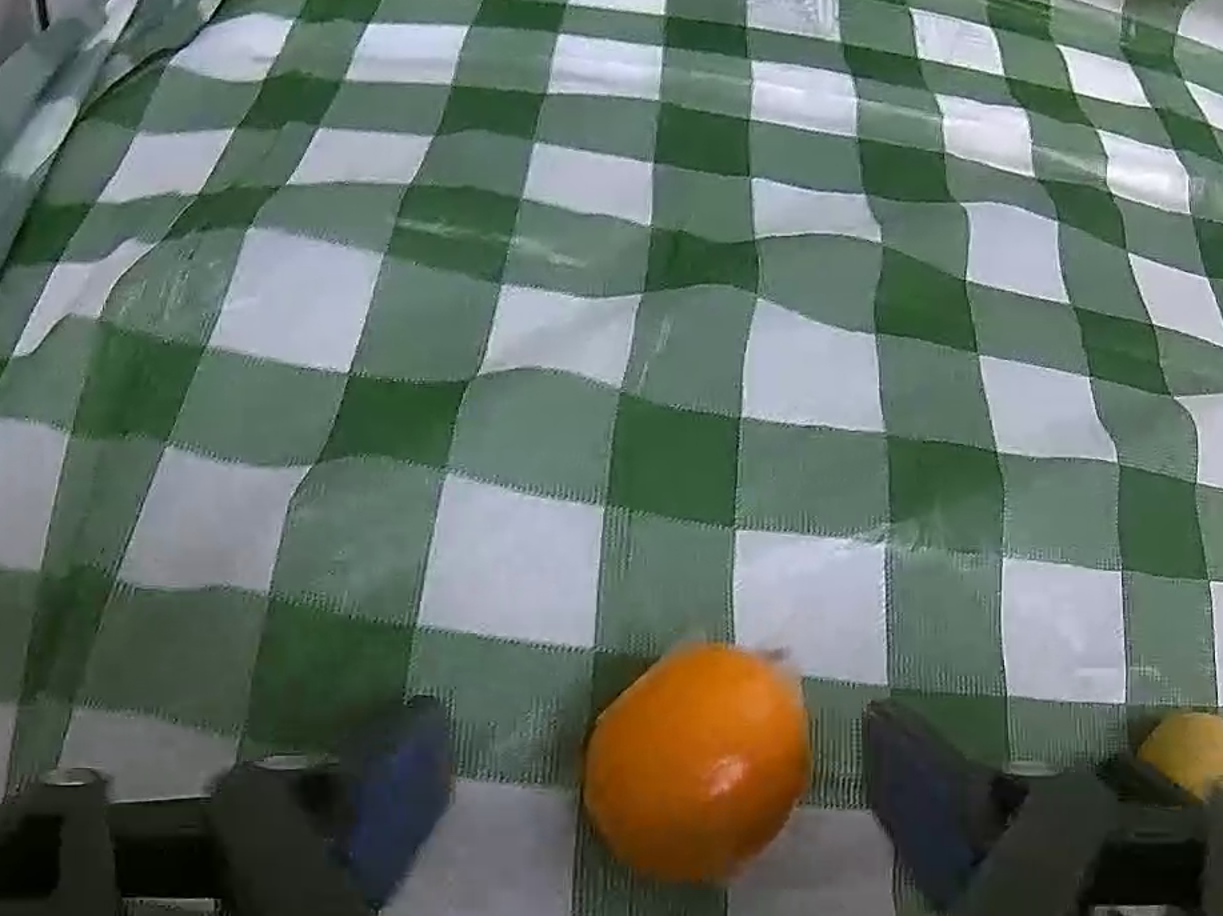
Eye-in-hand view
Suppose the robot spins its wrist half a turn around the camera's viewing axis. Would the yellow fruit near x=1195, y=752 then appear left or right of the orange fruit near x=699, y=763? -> left
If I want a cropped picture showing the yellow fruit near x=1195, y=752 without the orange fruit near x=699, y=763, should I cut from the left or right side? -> left
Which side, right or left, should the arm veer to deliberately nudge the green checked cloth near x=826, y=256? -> right
